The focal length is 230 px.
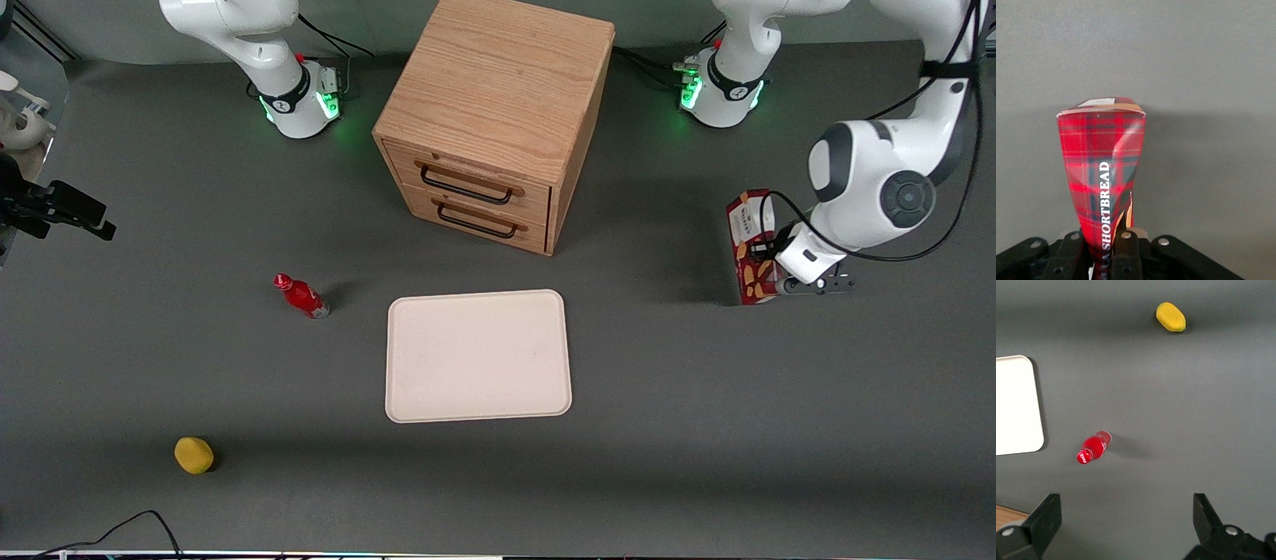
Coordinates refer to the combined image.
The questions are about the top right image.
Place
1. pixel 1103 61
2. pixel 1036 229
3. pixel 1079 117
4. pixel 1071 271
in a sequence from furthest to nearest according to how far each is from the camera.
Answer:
pixel 1036 229 → pixel 1103 61 → pixel 1079 117 → pixel 1071 271

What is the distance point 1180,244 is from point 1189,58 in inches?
8.06

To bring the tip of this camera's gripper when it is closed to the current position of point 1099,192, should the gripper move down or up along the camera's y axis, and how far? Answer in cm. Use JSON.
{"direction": "up", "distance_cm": 2.9}

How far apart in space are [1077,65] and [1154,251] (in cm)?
20.5

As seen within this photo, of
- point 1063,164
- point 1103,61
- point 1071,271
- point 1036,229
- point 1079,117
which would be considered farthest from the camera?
point 1036,229

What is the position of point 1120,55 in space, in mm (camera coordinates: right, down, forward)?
(-17, -92, 244)

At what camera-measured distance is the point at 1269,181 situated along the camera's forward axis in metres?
0.316

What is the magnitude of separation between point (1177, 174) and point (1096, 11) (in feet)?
0.691

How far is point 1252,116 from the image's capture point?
283 mm

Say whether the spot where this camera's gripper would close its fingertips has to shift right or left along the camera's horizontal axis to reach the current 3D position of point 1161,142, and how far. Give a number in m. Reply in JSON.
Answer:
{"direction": "right", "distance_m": 0.054}

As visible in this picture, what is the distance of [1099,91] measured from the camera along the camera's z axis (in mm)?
254

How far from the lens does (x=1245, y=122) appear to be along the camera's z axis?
0.934 ft

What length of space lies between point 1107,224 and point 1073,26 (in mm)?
206

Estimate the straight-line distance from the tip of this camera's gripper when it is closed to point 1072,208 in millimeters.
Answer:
157

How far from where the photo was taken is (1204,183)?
307mm

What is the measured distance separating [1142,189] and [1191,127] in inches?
4.01

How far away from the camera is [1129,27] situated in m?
0.237

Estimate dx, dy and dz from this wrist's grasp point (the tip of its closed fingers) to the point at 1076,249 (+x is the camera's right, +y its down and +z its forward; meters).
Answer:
(-0.005, -0.004, -0.059)

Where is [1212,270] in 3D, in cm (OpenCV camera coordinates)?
(3.0, 5.1, 8.9)

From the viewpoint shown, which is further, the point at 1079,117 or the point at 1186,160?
the point at 1186,160

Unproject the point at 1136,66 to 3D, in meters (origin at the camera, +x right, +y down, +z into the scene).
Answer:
(0.001, -0.080, 0.250)

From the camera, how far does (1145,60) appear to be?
249mm

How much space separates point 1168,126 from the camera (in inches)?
10.89

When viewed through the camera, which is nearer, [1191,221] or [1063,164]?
[1063,164]

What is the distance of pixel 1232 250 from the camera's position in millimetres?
352

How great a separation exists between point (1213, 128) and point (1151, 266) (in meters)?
0.211

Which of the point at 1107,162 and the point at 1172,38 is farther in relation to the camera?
the point at 1172,38
